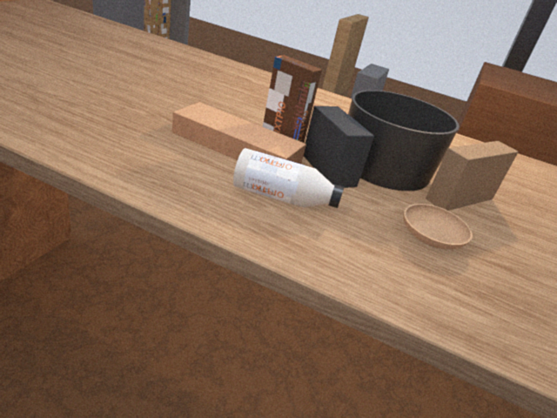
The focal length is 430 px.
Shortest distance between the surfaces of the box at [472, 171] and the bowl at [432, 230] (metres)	0.04
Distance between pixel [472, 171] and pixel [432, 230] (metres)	0.11
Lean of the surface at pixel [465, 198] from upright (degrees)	0
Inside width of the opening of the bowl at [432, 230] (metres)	0.09
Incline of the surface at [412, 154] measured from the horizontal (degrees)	86
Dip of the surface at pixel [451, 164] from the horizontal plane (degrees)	90
